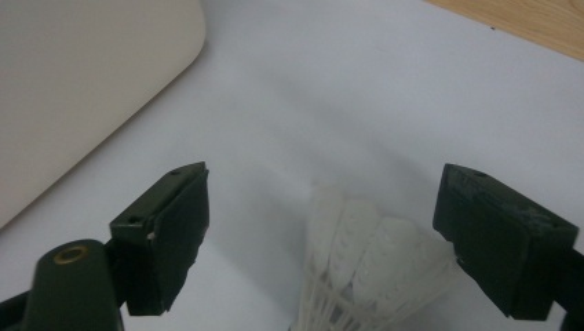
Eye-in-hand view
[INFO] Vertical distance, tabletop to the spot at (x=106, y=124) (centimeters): 1.8
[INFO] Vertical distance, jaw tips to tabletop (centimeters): 4.1
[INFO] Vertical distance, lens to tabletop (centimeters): 14.6
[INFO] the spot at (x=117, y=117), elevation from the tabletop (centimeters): 1.6
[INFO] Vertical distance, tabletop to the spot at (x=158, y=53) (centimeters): 3.0
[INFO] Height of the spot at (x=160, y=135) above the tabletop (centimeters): 0.0
